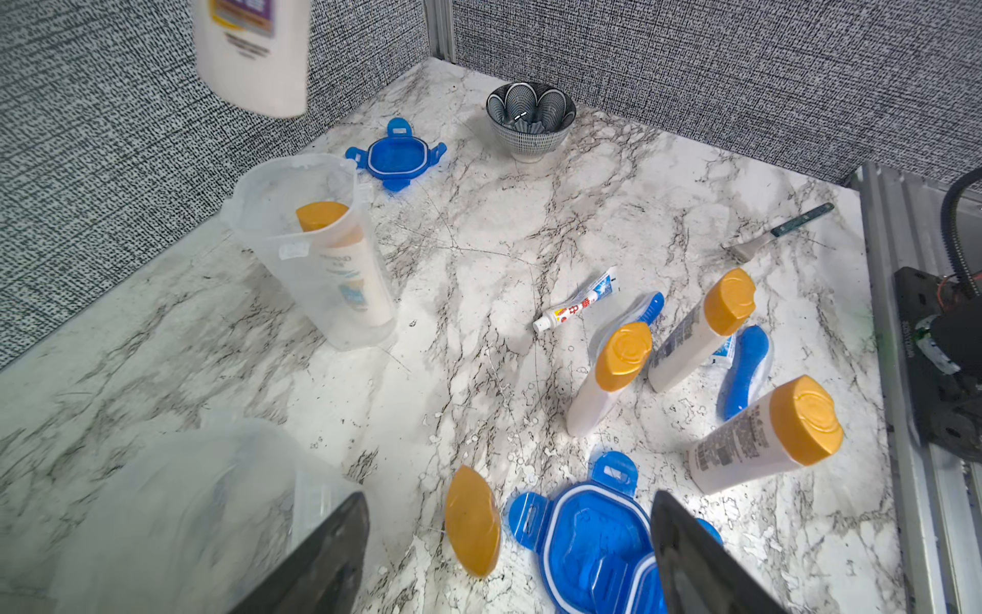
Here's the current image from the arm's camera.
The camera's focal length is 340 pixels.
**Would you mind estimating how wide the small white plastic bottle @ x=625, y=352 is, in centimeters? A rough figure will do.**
I'd estimate 2 centimeters.

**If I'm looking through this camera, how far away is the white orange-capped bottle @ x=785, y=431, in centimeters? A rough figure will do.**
Looks like 18 centimeters.

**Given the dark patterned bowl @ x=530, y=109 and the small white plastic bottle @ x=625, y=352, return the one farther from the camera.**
The more distant is the dark patterned bowl.

